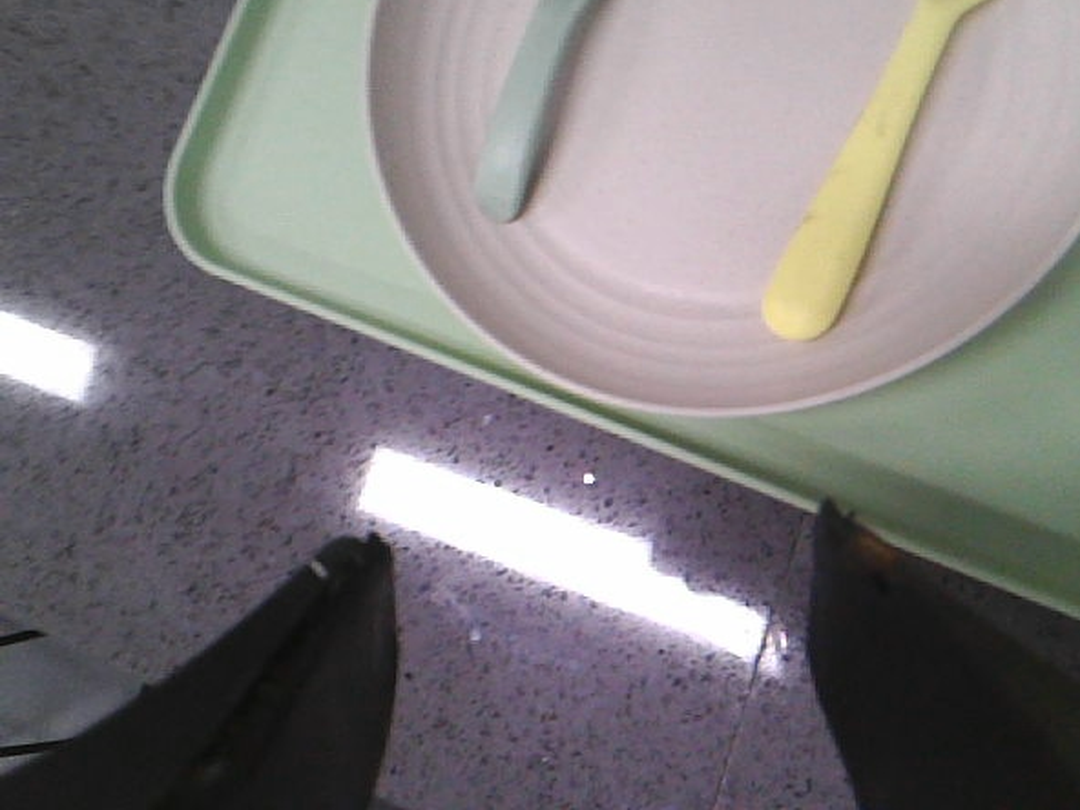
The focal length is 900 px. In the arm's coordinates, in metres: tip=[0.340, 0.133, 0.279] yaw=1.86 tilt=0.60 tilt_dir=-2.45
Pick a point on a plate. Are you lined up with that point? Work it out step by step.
Plate: at (732, 57)
Where the gripper would land if lowered straight down: (740, 550)
Error right in the picture ≈ 0.007 m
Error up in the picture ≈ 0.154 m
Picture right, in the arm's axes = (cos(yaw), sin(yaw)) = (cos(1.86), sin(1.86)) = (-0.285, 0.958)
Picture up, in the arm's axes = (-sin(yaw), cos(yaw)) = (-0.958, -0.285)
Move = error right · picture right + error up · picture up = 0.007 · (-0.285, 0.958) + 0.154 · (-0.958, -0.285) = (-0.150, -0.037) m
Target = tip + move = (0.340, 0.133) + (-0.150, -0.037) = (0.190, 0.096) m
Distance to move = √((-0.150)² + (-0.037)²) = 0.154 m
Lined up (within 0.02 m)? 0.154 ≥ 0.02, so no
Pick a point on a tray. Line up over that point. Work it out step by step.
Tray: at (1011, 462)
Where the gripper would land if lowered straight down: (740, 550)
Error right in the picture ≈ 0.077 m
Error up in the picture ≈ 0.024 m
Picture right, in the arm's axes = (cos(yaw), sin(yaw)) = (cos(1.86), sin(1.86)) = (-0.285, 0.958)
Picture up, in the arm's axes = (-sin(yaw), cos(yaw)) = (-0.958, -0.285)
Move = error right · picture right + error up · picture up = 0.077 · (-0.285, 0.958) + 0.024 · (-0.958, -0.285) = (-0.045, 0.067) m
Target = tip + move = (0.340, 0.133) + (-0.045, 0.067) = (0.295, 0.200) m
Distance to move = √((-0.045)² + 0.067²) = 0.081 m
Already lined up (within 0.02 m)? 0.081 ≥ 0.02, so no
